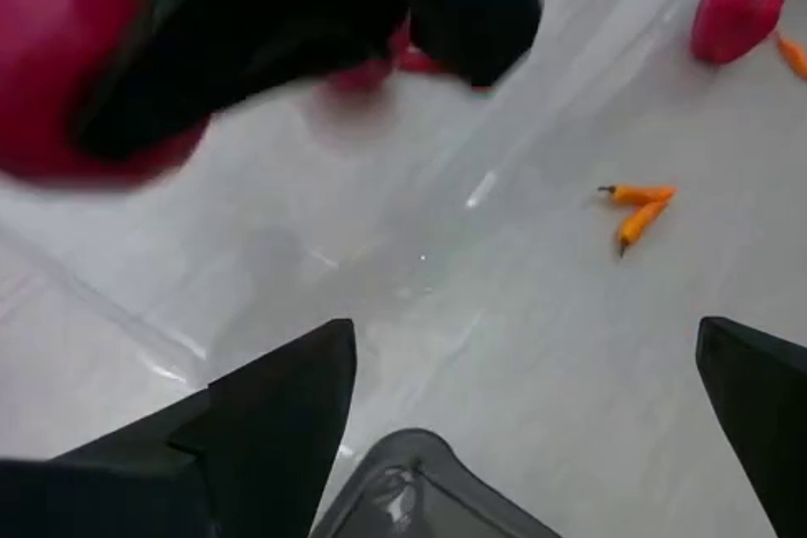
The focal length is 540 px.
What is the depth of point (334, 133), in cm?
37.2
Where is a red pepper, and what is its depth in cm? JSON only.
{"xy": [743, 0], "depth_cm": 43.7}
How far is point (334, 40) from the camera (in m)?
0.14
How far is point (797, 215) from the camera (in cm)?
44.7
